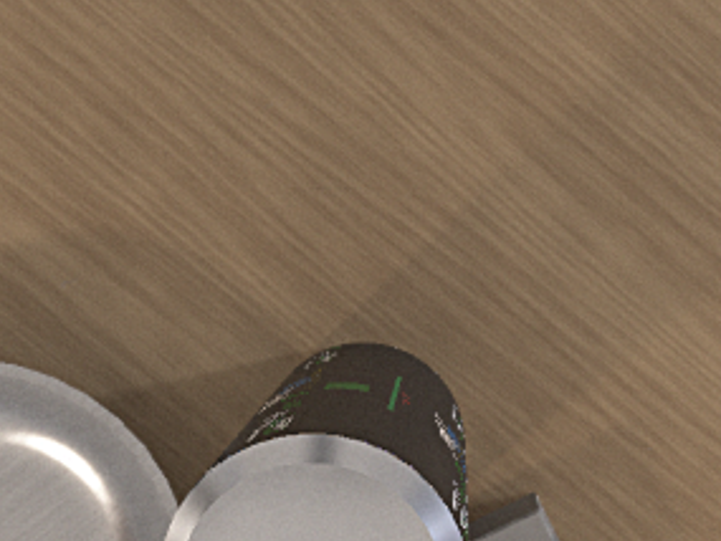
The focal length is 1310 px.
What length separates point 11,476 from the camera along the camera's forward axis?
35.2 centimetres

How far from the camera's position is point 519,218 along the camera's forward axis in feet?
1.121

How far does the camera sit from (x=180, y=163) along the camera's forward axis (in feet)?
1.138

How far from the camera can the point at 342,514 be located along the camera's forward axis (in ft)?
0.701

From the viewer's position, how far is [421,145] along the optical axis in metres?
0.342

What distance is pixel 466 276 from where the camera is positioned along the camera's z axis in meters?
0.344
